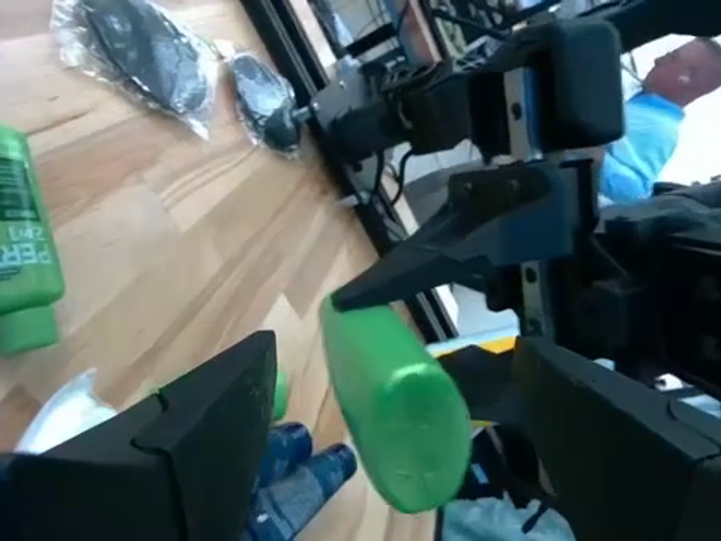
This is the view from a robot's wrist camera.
Query: Is the green tube @ (9, 284) less than 3 inches away from the gripper tips or not?
Options: Yes | No
Result: No
